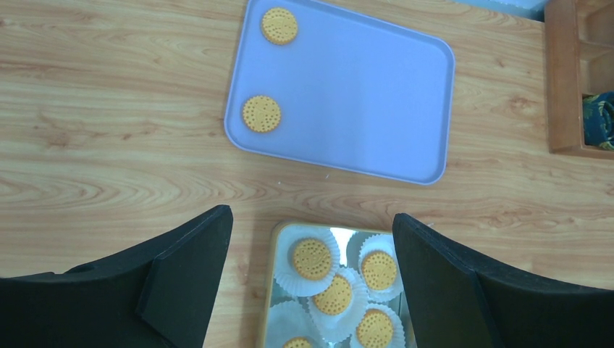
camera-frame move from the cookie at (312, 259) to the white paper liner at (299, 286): 0.015 metres to the left, 0.029 metres down and 0.013 metres back
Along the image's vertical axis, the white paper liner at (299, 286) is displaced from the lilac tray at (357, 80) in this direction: down.
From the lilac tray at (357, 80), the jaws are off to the left as seen in the photo.
